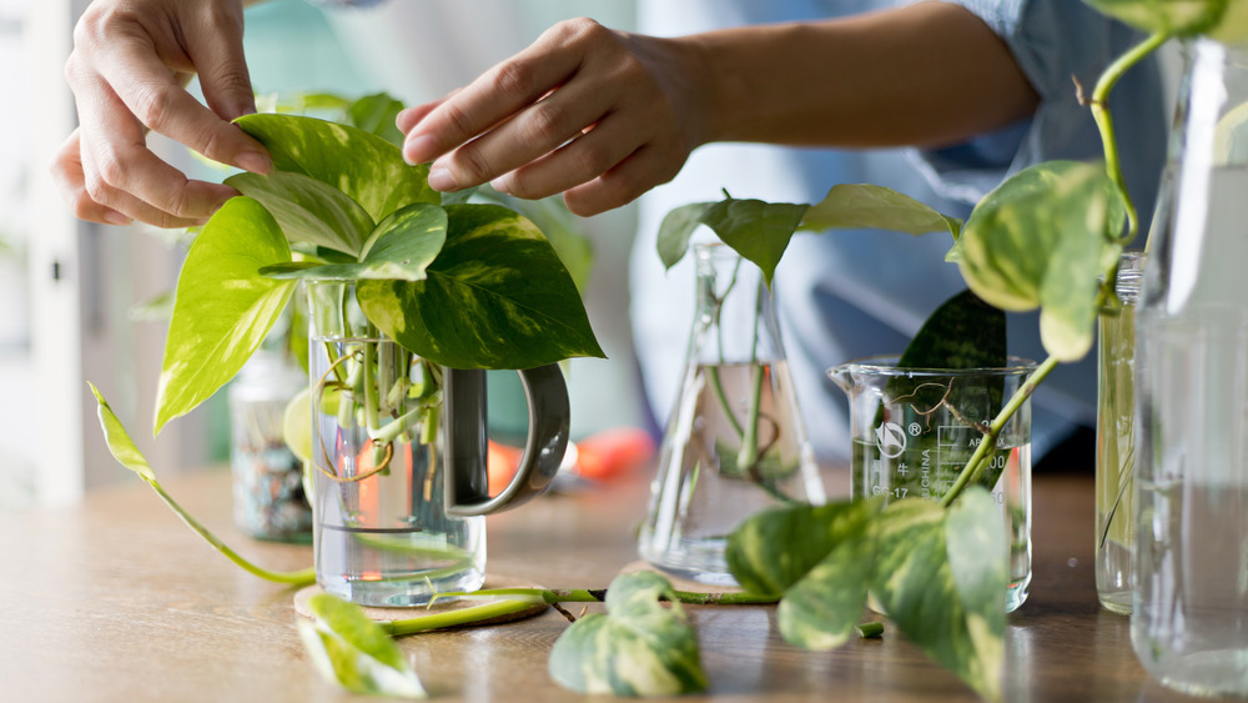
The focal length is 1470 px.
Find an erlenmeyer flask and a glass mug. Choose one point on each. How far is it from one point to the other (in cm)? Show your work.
Erlenmeyer flask: at (728, 426), depth ≈ 64.5 cm
Glass mug: at (407, 458), depth ≈ 56.7 cm
Offset across the image ≈ 13.0 cm
Depth offset = 64.5 - 56.7 = 7.8 cm
Total distance = √(offset across the image² + depth offset²) = √(13.0² + 7.8²) = 15.2 cm
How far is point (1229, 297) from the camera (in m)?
0.45
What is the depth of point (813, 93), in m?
0.76
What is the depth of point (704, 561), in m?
0.63
